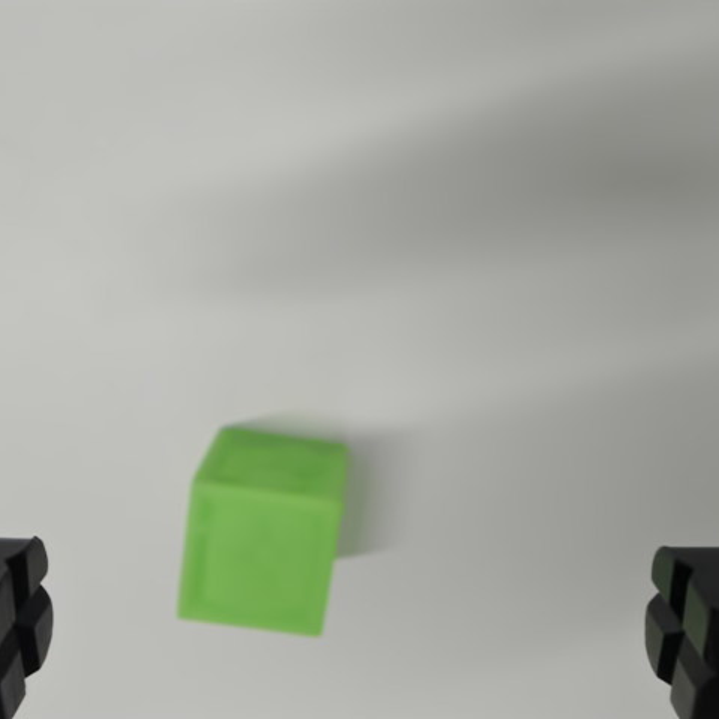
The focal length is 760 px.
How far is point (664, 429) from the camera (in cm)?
29.5
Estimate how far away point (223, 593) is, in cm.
25.0
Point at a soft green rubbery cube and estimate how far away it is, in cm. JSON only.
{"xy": [265, 516], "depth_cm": 24.5}
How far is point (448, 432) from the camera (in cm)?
30.1
